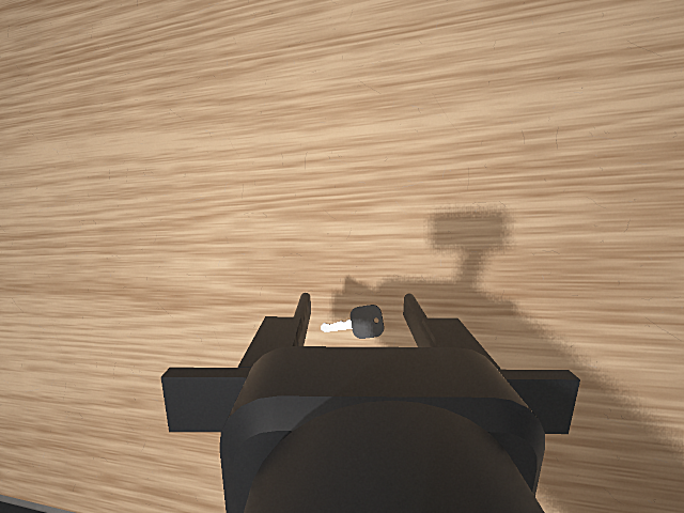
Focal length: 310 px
Prompt: Please give distance of point (437, 42) from the key @ (360, 323). In centimetres, please.
Response: about 23.1 centimetres

Prompt: Which of these is closer to the viewer: point (342, 95) or point (555, 199)?
Response: point (555, 199)

Prompt: how far away is the key @ (360, 323) from the camera in this shot
In centimetres, please.
Response: about 24.1 centimetres

Prompt: If you stretched a string from point (298, 224) straight to point (342, 95), how long would it be, in centimetres?
Response: about 11.6 centimetres

